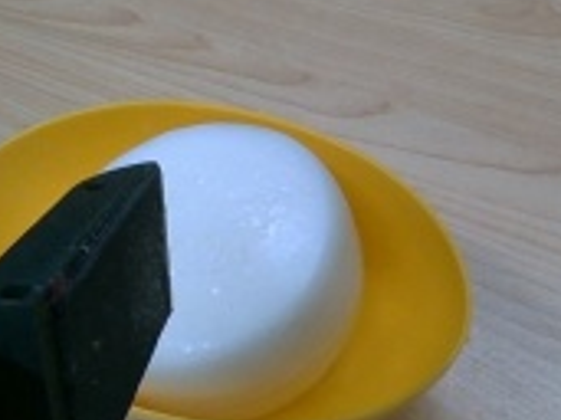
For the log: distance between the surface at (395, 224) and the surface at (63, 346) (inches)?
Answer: 4.0 in.
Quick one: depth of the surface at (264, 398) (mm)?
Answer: 144 mm.
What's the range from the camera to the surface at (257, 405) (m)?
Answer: 0.145 m.
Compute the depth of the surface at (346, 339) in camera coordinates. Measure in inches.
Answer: 6.1 in.
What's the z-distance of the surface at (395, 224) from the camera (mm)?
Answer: 161 mm.
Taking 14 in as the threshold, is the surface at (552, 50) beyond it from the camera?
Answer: No.
